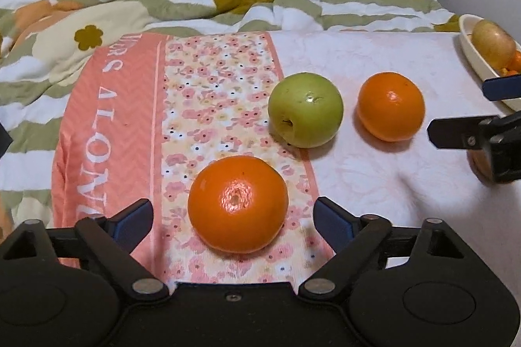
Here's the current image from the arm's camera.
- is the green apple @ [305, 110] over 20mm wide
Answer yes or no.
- yes
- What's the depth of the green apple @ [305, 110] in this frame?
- approximately 18.5cm
